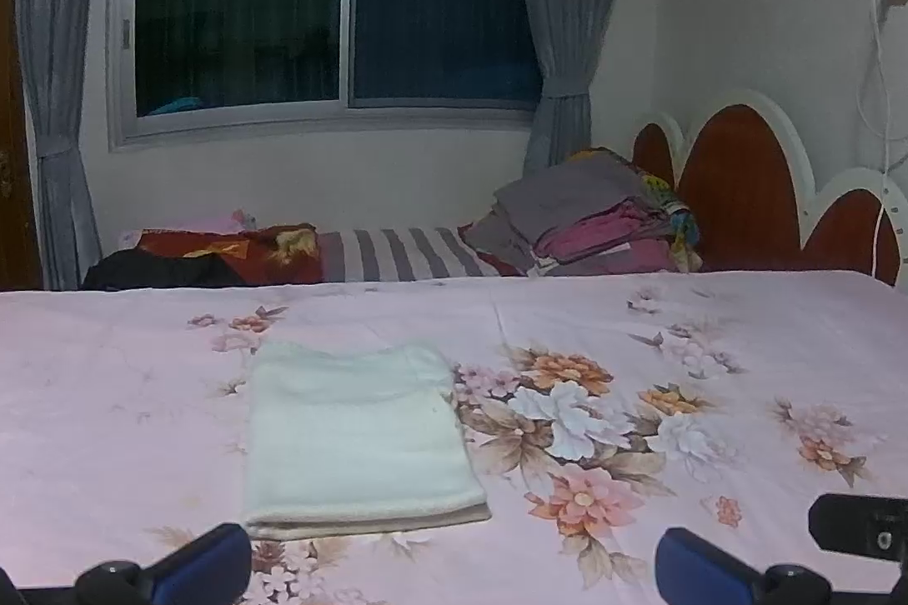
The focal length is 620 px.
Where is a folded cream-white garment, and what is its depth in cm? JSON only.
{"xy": [360, 439], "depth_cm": 48.9}
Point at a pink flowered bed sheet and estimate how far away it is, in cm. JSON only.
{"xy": [56, 435], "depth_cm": 50.1}
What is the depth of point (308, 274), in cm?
152.7
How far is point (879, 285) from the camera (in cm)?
102.8
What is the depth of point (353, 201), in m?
2.181
